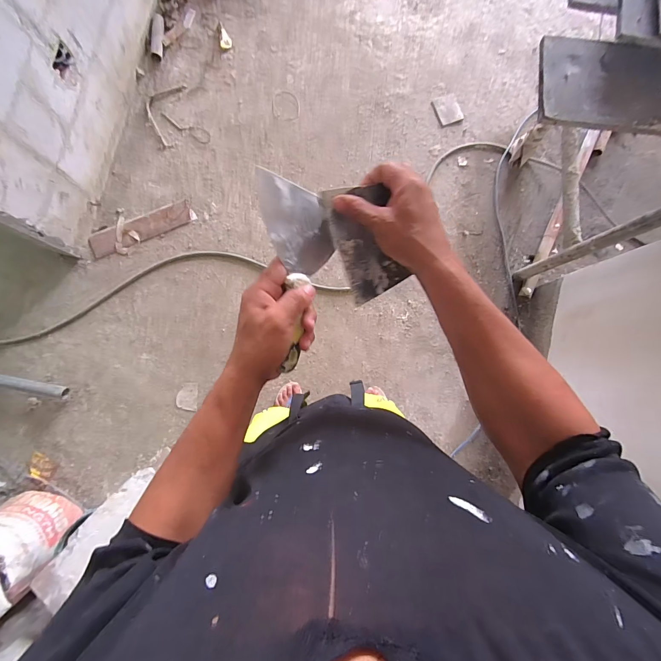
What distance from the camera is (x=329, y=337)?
1.454 m

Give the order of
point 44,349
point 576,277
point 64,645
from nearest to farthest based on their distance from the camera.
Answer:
point 64,645, point 576,277, point 44,349

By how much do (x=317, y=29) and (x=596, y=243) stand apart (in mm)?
1599

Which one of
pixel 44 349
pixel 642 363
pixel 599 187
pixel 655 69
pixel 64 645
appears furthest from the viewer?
pixel 599 187

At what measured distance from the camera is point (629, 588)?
180mm

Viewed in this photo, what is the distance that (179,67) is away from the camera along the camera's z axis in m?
1.555

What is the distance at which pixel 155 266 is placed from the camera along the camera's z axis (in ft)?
4.785

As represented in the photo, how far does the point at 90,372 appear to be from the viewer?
1.393 m

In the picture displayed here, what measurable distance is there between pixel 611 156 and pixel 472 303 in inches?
72.84

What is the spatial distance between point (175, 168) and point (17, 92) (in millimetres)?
557

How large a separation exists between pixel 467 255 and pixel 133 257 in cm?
150.6

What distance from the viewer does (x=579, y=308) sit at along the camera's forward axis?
118.0 cm

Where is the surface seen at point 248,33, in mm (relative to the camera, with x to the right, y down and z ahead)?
(-397, -1431, 1585)

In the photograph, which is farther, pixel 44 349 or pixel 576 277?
pixel 44 349

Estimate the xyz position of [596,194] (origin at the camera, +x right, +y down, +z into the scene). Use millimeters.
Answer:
(1225, -625, 1516)

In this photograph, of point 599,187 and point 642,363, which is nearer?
point 642,363

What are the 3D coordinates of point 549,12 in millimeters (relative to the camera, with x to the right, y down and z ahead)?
(1075, -1563, 1618)

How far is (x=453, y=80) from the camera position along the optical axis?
158.1 cm

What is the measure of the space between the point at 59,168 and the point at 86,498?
1302mm

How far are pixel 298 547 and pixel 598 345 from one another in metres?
1.271

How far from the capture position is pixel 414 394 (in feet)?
4.727

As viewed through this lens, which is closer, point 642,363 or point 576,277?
point 642,363

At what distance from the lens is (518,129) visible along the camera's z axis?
1.547 metres
